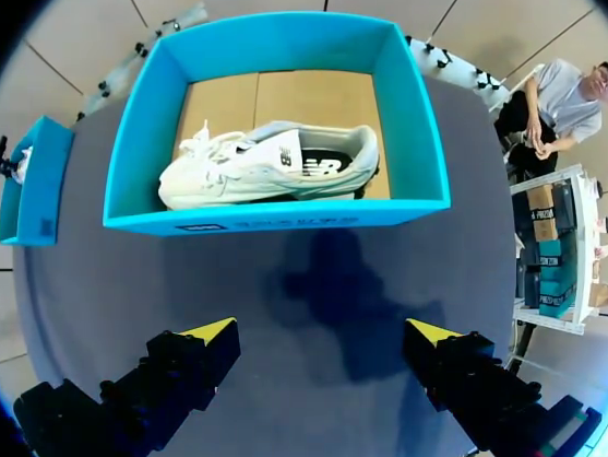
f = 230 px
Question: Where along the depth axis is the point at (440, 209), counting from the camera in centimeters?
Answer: 19.8 cm

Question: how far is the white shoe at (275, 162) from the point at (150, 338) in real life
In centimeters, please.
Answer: 36.3 cm

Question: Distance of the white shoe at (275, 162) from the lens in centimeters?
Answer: 22.8 cm

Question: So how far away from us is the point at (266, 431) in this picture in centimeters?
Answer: 29.0 cm

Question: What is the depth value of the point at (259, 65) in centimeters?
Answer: 33.0 cm

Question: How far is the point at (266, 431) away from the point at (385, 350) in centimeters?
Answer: 26.5 cm

